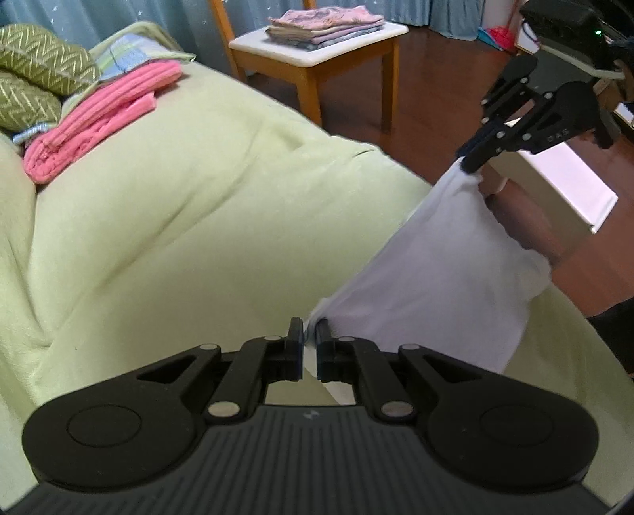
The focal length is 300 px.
1. When you look at this photo, can you tell me which of the two, the point at column 86, row 376 or the white box, is positioned farther away from the camera that took it? Answer missing if you can't see it.
the white box
2. Which is the more faraway one, the pink folded cloth located at column 95, row 122 or the point at column 476, row 115? Answer missing if you can't see it.
the point at column 476, row 115
3. Give a pixel on a wooden chair, and its distance along the optical axis in inches. Answer missing if you can't see it.
column 309, row 57, 21.2 in
4. Locate the yellow-green sofa and estimate the distance from the camera (inches). Answer missing if you can't see it.
column 178, row 197, 14.8 in
